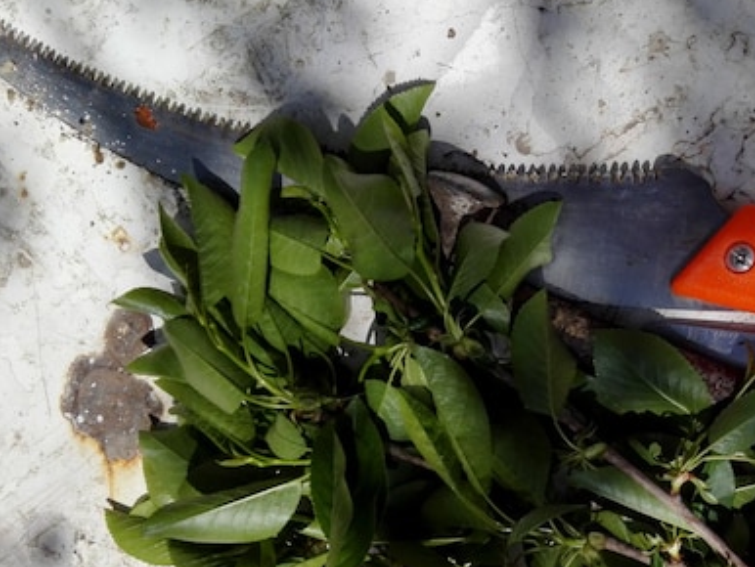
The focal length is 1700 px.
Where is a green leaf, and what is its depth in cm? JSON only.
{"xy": [251, 235], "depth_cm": 65.8}
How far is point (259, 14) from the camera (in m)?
0.733
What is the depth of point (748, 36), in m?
0.692
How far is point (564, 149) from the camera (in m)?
0.706
